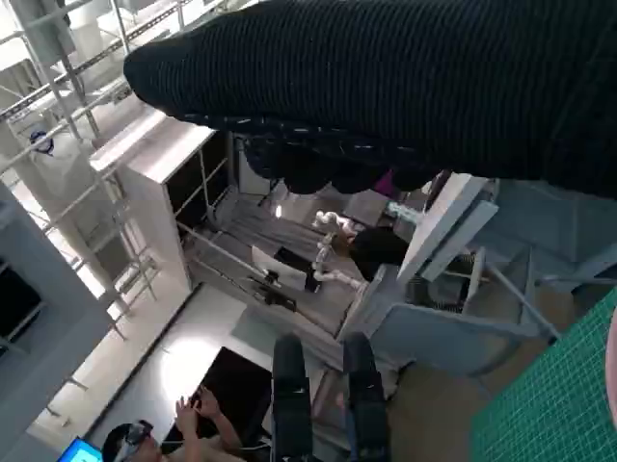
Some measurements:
Nearer to camera: pixel column 316, row 400, or pixel column 447, row 283?
Answer:
pixel column 447, row 283
Any idea how far pixel column 447, row 283 is from pixel column 316, row 400 (metres)?
Answer:
approximately 1.81 meters
